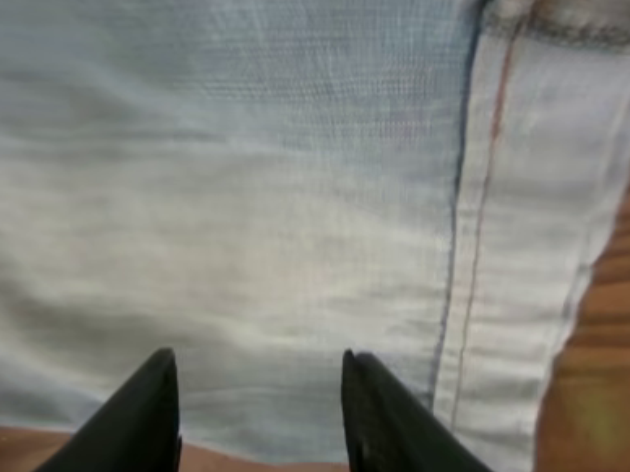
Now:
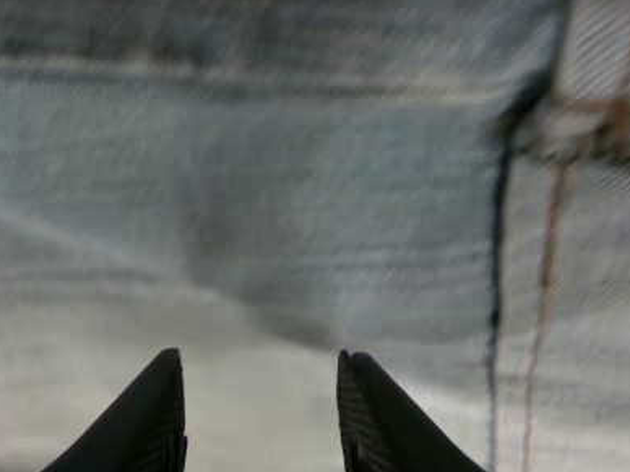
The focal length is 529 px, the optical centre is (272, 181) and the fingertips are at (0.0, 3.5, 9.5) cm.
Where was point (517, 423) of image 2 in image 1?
[469, 251]
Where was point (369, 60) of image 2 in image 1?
out of view
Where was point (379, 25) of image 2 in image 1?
out of view
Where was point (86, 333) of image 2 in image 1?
[146, 185]
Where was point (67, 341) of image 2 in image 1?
[128, 193]
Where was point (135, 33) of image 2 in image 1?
out of view
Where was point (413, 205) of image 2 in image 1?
[411, 69]
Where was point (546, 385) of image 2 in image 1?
[491, 217]
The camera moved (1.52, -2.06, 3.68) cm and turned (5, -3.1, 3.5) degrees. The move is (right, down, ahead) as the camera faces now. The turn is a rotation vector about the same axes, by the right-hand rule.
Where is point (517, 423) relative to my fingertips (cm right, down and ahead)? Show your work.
Same point in image 1: (469, 251)
Lens distortion: small
Without the rotation = (469, 251) rotated by (-5, 3.1, -3.5) degrees = (511, 287)
Disparity in y = 287 − 423 = -136 px
Pixels from centre = 287 − 181 = 106 px
Depth = (focal length × move down − pixels from centre × move ahead) / disparity = (529 × (-2.06) − 106 × 3.68) / (-136) = (-1089.74 − 390.08) / (-136) = -1479.82 / (-136) = 10.9 cm
Right of the camera = (x − centre x) × depth / focal length = (517 − 272) × 10.9 / 529 = 5.0 cm
Down from the camera = (y − centre y) × depth / focal length = (423 − 181) × 10.9 / 529 = 5.0 cm
From the fingertips = (right, down, depth) − fingertips = (5.0, 5.0, 10.9) − (0.0, 3.5, 9.5) = (5.0, 1.5, 1.4) cm
Between the fingers? no
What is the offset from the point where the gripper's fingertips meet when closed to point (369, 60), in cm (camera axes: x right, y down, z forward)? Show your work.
Same point in image 1: out of view, so can't triangulate
Estimated depth ≈ 8.1 cm
Right of the camera = (x − centre x) × depth / focal length = (369 − 272) × 8.1 / 529 = 1.5 cm
Down from the camera = (y − centre y) × depth / focal length = (60 − 181) × 8.1 / 529 = -1.9 cm
From the fingertips = (right, down, depth) − fingertips = (1.5, -1.9, 8.1) − (0.0, 3.5, 9.5) = (1.5, -5.4, -1.4) cm
Between the fingers? no
